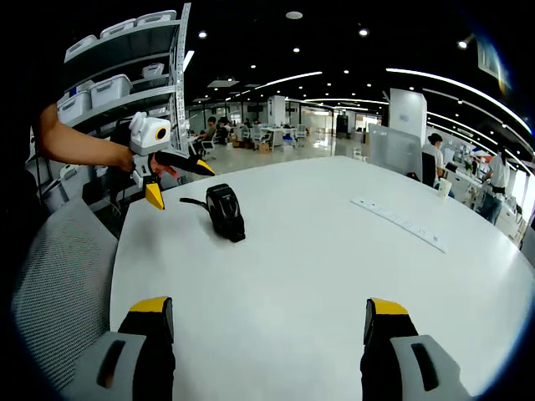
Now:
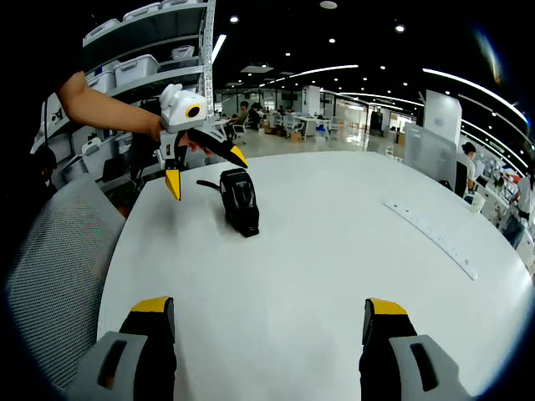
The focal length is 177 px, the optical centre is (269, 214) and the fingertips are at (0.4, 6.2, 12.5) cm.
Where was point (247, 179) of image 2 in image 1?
[231, 192]
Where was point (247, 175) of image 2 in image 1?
[230, 189]
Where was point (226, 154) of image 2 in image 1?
[198, 171]
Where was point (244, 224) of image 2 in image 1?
[232, 231]
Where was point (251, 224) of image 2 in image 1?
[239, 230]
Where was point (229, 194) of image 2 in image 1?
[217, 206]
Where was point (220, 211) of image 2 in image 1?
[207, 223]
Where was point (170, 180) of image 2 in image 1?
[152, 192]
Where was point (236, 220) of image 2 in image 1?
[225, 228]
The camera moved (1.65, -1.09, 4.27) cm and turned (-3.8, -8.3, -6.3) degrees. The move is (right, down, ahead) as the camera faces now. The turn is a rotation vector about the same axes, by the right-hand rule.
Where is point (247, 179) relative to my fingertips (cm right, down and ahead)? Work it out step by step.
Match in image 1: (231, 192)
Lens distortion: small
Without the rotation = (231, 192) rotated by (3.8, 8.3, 6.3) degrees = (260, 178)
Disparity in x = 260 − 247 = 13 px
Pixels from centre = 260 − 269 = -9 px
Depth = (focal length × move right − pixels from centre × move ahead) ÷ disparity = (177 × 1.65 − (-9) × 4.27) ÷ 13 = (292.05 − (-38.43)) ÷ 13 = 330.48 ÷ 13 = 25.4 cm
Right of the camera = (x − centre x) × depth ÷ focal length = (247 − 269) × 25.4 ÷ 177 = -3.2 cm
Down from the camera = (y − centre y) × depth ÷ focal length = (179 − 214) × 25.4 ÷ 177 = -5.0 cm
From the fingertips = (right, down, depth) − fingertips = (-3.2, -5.0, 25.4) − (0.4, 6.2, 12.5) = (-3.6, -11.2, 12.9) cm
If I closed now, would that point be between the fingertips? no
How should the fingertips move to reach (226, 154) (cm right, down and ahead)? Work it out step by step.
Match in image 1: (198, 171)
Lens distortion: small
Without the rotation = (198, 171) rotated by (3.8, 8.3, 6.3) degrees = (231, 155)
Disparity in x = 231 − 226 = 5 px, too small to triangulate
Estimated depth ≈ 28.4 cm
Right of the camera ≈ -7.4 cm
Down from the camera ≈ -10.1 cm
From the fingertips = (right, down, depth) − fingertips = (-7.4, -10.1, 28.4) − (0.4, 6.2, 12.5) = (-7.8, -16.3, 15.9) cm
If I closed now, would that point be between the fingertips? no
